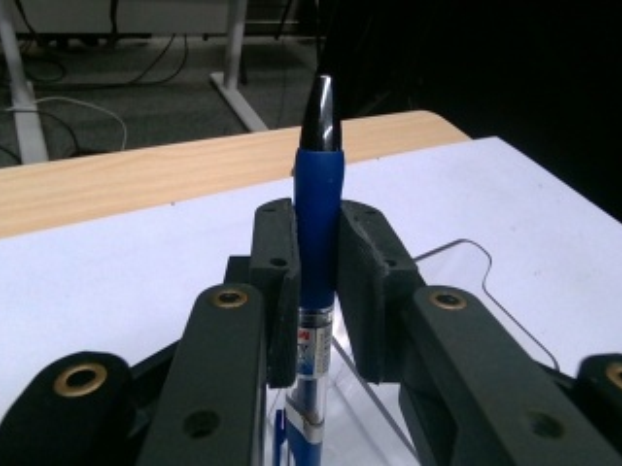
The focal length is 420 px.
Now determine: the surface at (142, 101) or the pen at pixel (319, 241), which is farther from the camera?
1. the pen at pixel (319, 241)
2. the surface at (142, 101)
2
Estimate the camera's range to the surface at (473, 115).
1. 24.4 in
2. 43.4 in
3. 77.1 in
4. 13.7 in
2
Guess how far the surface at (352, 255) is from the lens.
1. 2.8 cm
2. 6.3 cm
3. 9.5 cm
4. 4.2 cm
3
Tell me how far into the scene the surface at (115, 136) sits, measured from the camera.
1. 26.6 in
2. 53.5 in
2
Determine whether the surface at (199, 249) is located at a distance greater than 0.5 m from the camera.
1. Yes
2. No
2
